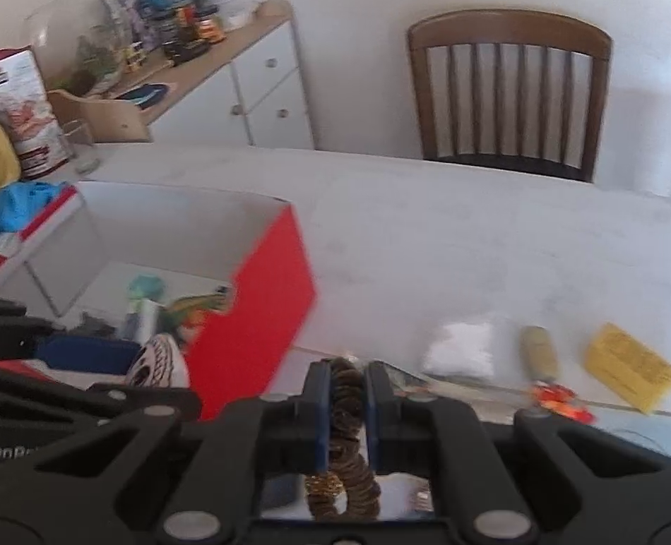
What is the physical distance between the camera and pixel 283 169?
669 mm

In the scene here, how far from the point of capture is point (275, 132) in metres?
1.24

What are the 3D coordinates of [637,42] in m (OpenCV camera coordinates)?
(0.680, -0.513, 0.962)

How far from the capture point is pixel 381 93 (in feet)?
4.28

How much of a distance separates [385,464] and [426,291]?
0.39 m

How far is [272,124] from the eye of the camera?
122.7 centimetres

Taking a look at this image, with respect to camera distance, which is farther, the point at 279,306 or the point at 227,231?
the point at 227,231

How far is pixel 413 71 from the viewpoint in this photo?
43.56 inches

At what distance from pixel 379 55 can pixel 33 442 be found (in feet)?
4.15

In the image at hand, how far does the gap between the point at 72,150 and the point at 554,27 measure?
953 millimetres

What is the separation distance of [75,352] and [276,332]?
20.7cm

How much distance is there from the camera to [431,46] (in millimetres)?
1060

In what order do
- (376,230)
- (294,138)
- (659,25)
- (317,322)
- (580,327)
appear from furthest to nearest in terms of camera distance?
(294,138)
(659,25)
(376,230)
(317,322)
(580,327)

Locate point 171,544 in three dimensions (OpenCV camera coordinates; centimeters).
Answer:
(-1.9, 3.2, 5.3)

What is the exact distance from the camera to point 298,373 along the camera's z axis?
1.406ft

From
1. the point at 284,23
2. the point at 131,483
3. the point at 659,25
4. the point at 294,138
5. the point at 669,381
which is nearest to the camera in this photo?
the point at 131,483

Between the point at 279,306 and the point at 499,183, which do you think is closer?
the point at 279,306

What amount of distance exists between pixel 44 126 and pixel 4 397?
0.78 metres

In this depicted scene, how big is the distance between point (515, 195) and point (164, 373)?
1.466 feet

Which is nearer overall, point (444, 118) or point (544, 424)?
point (544, 424)

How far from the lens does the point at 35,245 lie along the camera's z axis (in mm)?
477

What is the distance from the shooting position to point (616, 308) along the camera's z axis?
41.7cm

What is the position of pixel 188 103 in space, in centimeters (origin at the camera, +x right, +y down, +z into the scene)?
(-27.7, -31.4, 92.3)
